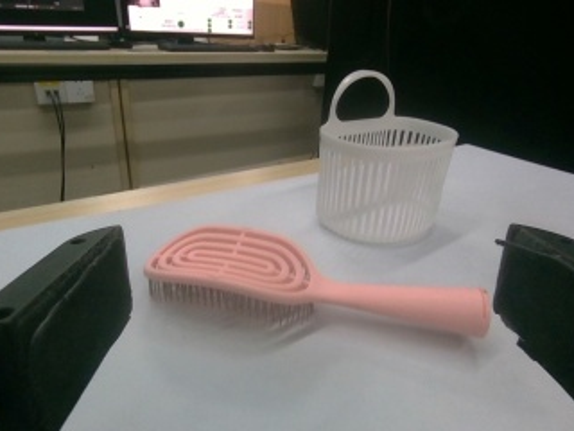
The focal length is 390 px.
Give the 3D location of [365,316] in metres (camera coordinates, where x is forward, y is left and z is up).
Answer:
(0.271, -0.053, -0.070)

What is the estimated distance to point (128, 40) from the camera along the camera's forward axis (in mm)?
1573

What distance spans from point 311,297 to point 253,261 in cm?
4.7

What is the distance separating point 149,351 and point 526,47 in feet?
4.733

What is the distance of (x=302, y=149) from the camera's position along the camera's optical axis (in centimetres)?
197.1

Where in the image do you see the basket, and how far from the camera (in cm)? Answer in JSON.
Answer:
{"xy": [382, 175], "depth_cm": 32.2}

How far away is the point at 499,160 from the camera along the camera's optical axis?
2.051 ft

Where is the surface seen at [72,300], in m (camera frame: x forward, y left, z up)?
(0.067, 0.038, -0.015)

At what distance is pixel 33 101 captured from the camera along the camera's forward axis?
1175mm

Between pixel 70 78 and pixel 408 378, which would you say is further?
pixel 70 78

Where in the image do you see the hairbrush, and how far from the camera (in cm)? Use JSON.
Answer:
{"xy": [286, 277], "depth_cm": 25.6}

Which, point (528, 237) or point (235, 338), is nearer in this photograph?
point (528, 237)

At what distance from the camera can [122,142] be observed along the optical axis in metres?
1.404

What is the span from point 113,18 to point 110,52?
1.233ft

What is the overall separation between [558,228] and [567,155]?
97.5cm

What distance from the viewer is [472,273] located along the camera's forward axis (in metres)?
0.330

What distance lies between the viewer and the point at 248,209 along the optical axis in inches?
16.21

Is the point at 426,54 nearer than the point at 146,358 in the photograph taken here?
No

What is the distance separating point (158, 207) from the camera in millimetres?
400
